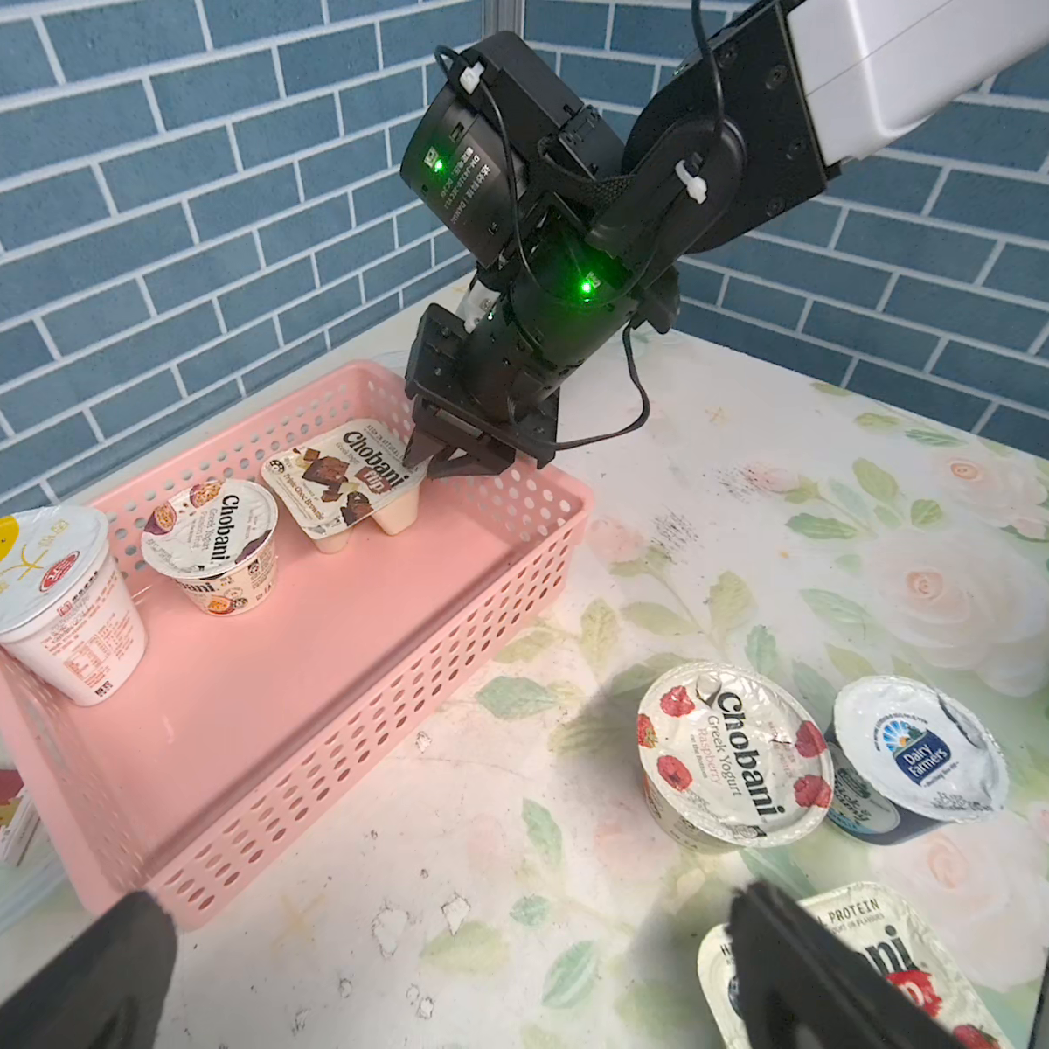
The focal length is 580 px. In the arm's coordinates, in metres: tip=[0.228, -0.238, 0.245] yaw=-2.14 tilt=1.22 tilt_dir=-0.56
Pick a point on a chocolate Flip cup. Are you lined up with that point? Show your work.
Chocolate Flip cup: at (346, 485)
Spot straight below the gripper: below the image
Gap right in the image ≈ -0.081 m
Gap up in the image ≈ 0.314 m
Image right, in the arm's axes = (cos(yaw), sin(yaw)) = (cos(-2.14), sin(-2.14)) = (-0.539, -0.842)
Image up, in the arm's axes = (-sin(yaw), cos(yaw)) = (0.842, -0.539)
Move = gap right × image right + gap up × image up = -0.081 × (-0.539, -0.842) + 0.314 × (0.842, -0.539) = (0.308, -0.101) m
New position = tip + move = (0.228, -0.238) + (0.308, -0.101) = (0.536, -0.339) m
Length of the move = √(0.308² + (-0.101)²) = 0.324 m
Lined up (within 0.02 m)? 0.324 ≥ 0.02, so no
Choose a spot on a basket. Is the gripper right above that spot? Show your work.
Basket: at (373, 719)
Spot straight below the gripper: below the image
Gap right in the image ≈ -0.046 m
Gap up in the image ≈ 0.132 m
Image right, in the arm's axes = (cos(yaw), sin(yaw)) = (cos(-2.14), sin(-2.14)) = (-0.539, -0.842)
Image up, in the arm's axes = (-sin(yaw), cos(yaw)) = (0.842, -0.539)
Move = gap right × image right + gap up × image up = -0.046 × (-0.539, -0.842) + 0.132 × (0.842, -0.539) = (0.136, -0.032) m
New position = tip + move = (0.228, -0.238) + (0.136, -0.032) = (0.364, -0.270) m
Length of the move = √(0.136² + (-0.032)²) = 0.140 m
Lined up (within 0.02 m)? 0.140 ≥ 0.02, so no
